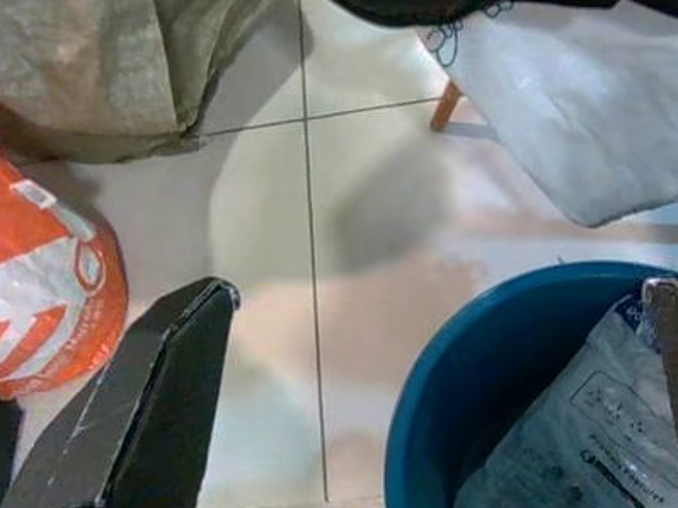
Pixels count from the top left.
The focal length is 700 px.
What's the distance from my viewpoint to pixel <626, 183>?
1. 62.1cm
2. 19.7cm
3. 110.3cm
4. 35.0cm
1
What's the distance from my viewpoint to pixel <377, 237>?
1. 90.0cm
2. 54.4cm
1
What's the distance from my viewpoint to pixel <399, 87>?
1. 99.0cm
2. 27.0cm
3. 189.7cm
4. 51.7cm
1
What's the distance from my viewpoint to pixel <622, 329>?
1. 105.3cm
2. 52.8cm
2
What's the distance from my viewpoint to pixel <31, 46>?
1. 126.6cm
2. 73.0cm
2
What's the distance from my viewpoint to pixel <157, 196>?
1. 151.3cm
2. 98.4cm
2
